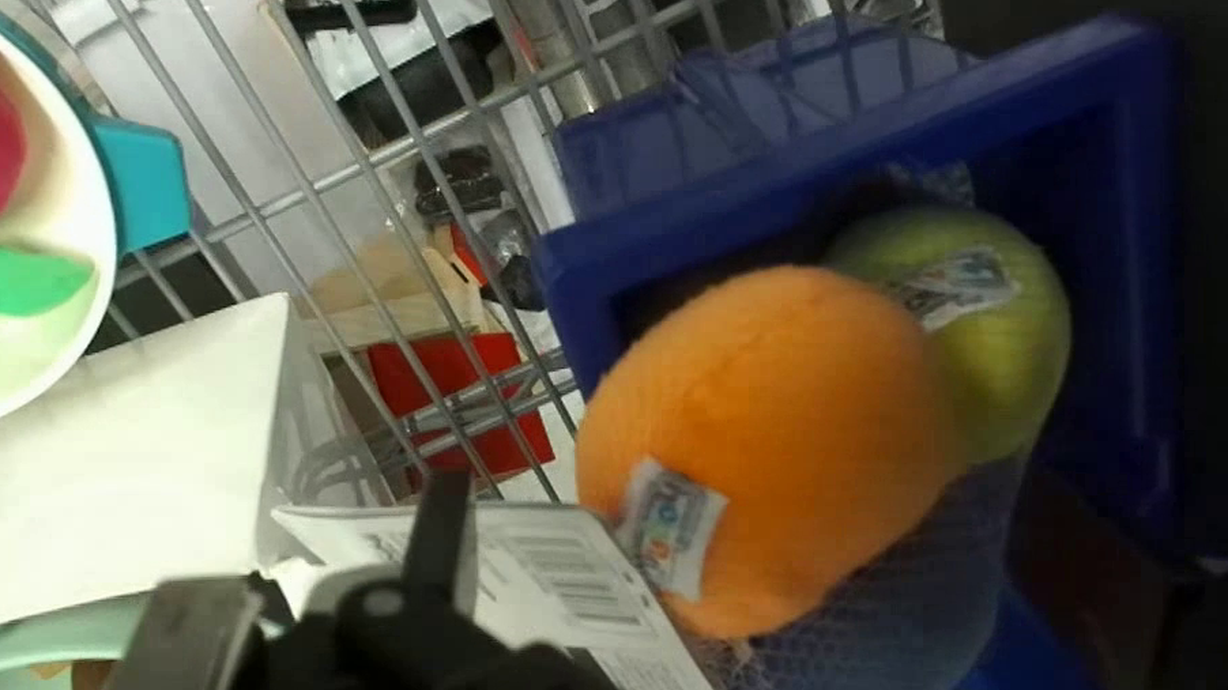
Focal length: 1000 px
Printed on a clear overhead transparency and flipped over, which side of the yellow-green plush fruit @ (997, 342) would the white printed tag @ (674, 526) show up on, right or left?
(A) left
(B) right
B
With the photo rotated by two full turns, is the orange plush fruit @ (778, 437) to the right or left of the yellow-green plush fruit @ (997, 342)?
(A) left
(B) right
A
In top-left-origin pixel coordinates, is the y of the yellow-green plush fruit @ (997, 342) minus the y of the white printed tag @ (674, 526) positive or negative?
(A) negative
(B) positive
A
